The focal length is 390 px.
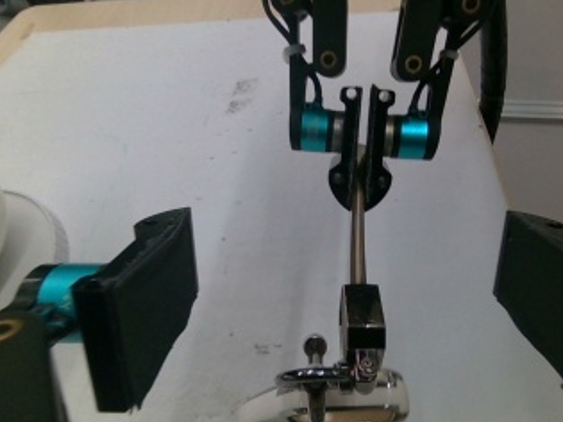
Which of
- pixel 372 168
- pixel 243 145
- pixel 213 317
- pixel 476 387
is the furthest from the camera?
pixel 243 145

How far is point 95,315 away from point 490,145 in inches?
12.22

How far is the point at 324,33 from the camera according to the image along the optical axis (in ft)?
0.386

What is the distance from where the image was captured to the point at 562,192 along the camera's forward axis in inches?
33.81

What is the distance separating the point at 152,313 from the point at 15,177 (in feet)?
1.102

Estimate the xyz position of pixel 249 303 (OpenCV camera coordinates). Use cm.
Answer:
(-2.0, 5.8, 24.6)

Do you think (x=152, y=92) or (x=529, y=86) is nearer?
(x=152, y=92)

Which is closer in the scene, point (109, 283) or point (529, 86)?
point (109, 283)

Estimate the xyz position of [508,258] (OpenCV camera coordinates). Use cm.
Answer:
(5.5, 1.2, 9.1)

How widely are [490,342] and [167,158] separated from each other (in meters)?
0.274

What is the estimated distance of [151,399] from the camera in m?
0.220

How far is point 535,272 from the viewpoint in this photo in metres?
0.080

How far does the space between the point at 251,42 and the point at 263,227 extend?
0.809 ft

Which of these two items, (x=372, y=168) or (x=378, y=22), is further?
(x=378, y=22)

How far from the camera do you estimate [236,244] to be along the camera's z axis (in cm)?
27.3

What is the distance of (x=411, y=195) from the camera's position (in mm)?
277

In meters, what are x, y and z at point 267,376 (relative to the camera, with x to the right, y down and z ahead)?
(-0.008, 0.093, 0.218)

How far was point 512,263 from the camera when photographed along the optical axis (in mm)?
90

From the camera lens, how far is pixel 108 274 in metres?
0.071

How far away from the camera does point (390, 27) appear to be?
0.410m

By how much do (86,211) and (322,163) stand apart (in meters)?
0.187

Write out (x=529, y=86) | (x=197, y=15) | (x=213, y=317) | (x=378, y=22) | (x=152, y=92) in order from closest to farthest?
1. (x=213, y=317)
2. (x=152, y=92)
3. (x=378, y=22)
4. (x=197, y=15)
5. (x=529, y=86)

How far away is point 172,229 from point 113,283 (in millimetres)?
26
